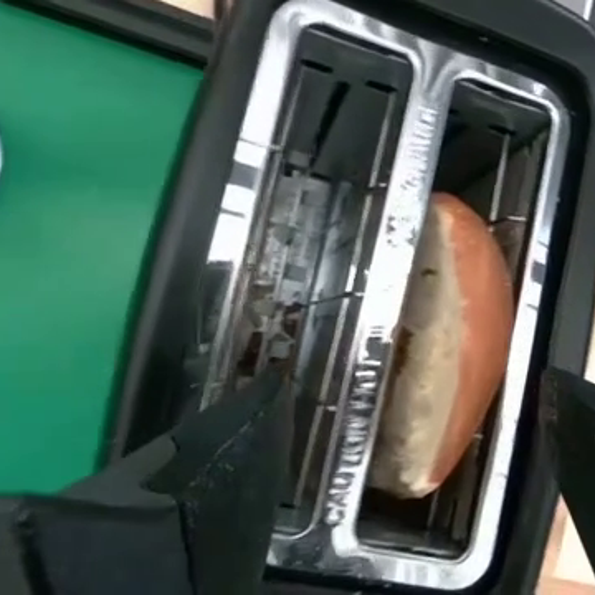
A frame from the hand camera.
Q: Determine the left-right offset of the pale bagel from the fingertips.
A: My estimate is 1.4 cm right.
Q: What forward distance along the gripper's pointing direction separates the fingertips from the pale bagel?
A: Around 4.1 cm forward.
